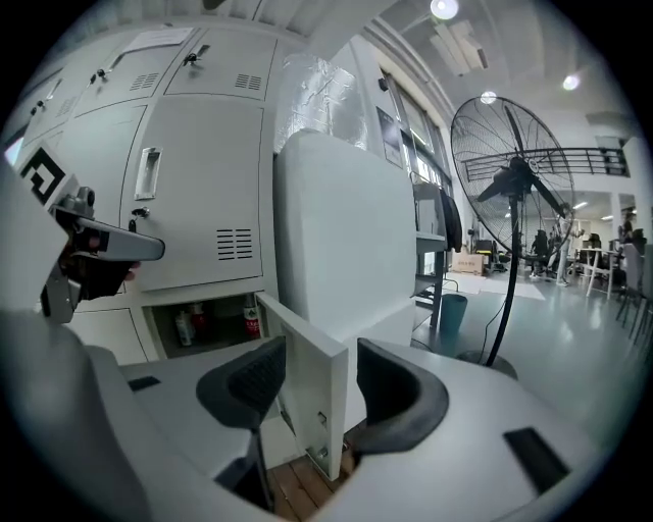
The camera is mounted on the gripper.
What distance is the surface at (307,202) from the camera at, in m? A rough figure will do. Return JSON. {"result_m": 0.30}
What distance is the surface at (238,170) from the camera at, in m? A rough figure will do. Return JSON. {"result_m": 0.26}
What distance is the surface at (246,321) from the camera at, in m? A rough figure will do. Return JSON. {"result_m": 0.43}
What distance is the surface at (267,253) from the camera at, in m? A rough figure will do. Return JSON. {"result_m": 0.32}
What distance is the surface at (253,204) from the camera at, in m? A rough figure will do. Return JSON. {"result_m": 0.29}
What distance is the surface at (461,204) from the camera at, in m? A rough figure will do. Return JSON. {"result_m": 3.25}
